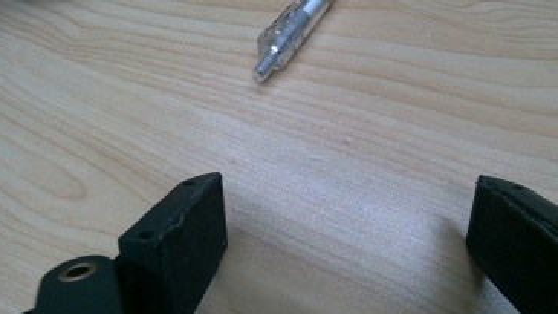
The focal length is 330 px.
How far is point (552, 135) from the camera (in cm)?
12.2
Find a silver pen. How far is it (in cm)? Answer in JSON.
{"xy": [280, 42], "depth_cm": 13.1}
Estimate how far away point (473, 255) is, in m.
0.10
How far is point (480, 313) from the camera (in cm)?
9.3
